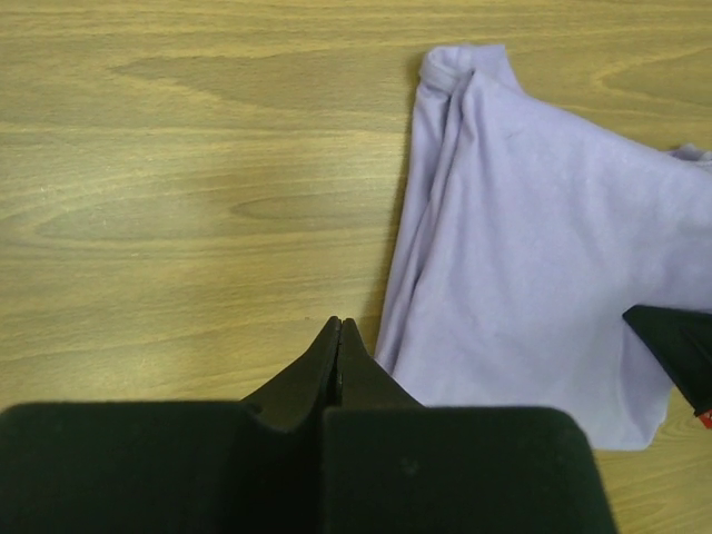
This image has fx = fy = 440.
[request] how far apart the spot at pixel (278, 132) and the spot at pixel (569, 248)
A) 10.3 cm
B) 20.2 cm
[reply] B)
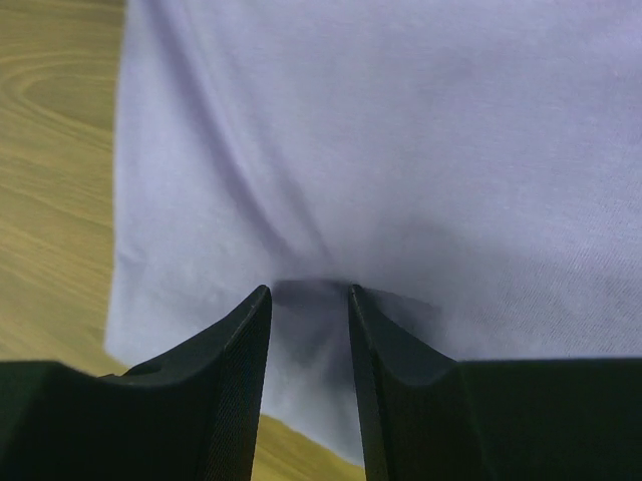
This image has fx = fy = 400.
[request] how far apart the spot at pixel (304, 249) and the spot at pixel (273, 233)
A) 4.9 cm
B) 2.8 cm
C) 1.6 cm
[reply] C)
